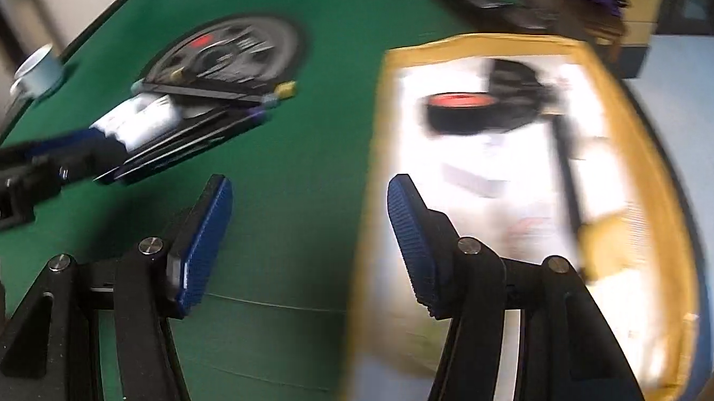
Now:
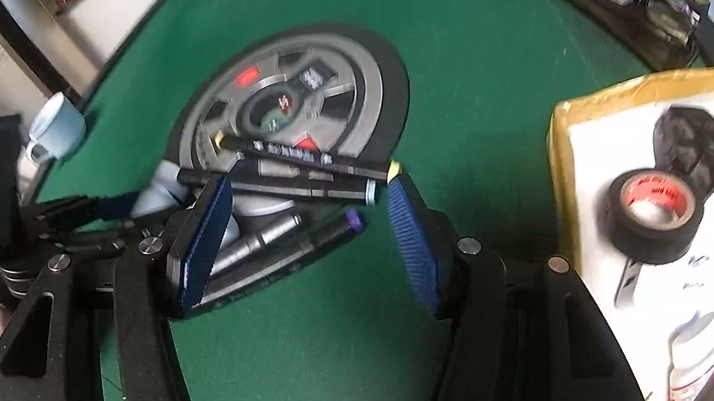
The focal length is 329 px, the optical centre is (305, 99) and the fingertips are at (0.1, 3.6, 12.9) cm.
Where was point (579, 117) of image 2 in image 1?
[409, 60]
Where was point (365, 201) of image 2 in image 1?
[261, 105]
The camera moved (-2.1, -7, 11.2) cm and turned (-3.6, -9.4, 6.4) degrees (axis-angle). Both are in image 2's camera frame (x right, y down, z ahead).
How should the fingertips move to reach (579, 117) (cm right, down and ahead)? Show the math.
Same point in image 1: (409, 60)
Lens distortion: too large to triangulate
Estimated depth ≈ 12.8 cm
Right of the camera ≈ 14.4 cm
Down from the camera ≈ 0.9 cm
From the fingertips = (right, down, depth) − fingertips = (14.4, 0.9, 12.8) − (0.1, 3.6, 12.9) = (14.3, -2.7, -0.1) cm
Between the fingers? no
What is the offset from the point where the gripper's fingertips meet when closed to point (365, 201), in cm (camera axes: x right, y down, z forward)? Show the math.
Same point in image 1: (261, 105)
Lens distortion: small
With the camera's turn undone = (261, 105) rotated by (3.6, 9.4, -6.4) degrees = (315, 86)
Disparity in y = 86 − 201 = -115 px
Pixels from centre = 86 − 99 = -13 px
Depth = (focal length × move down − pixels from centre × move ahead) ÷ disparity = (329 × (-7) − (-13) × 11.2) ÷ (-115) = (-2303 − (-145.6)) ÷ (-115) = -2157.4 ÷ (-115) = 18.8 cm
Right of the camera ≈ 3.6 cm
Down from the camera ≈ 6.1 cm
From the fingertips = (right, down, depth) − fingertips = (3.6, 6.1, 18.8) − (0.1, 3.6, 12.9) = (3.5, 2.5, 5.9) cm
Between the fingers? no
